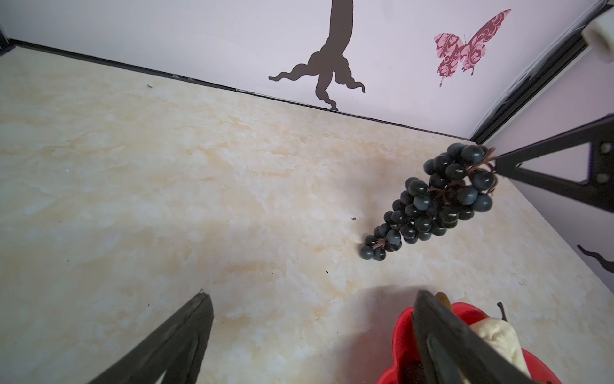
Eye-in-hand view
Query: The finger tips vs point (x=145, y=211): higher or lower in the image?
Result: The finger tips are lower in the image.
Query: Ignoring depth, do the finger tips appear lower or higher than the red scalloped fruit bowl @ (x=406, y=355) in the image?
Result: In the image, the finger tips appear higher than the red scalloped fruit bowl @ (x=406, y=355).
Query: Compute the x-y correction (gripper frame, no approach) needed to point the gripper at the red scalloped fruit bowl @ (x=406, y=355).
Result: Go 10.0cm right and 16.1cm down.
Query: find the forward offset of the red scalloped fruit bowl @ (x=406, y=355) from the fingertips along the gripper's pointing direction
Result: 6.1cm along the approach axis.
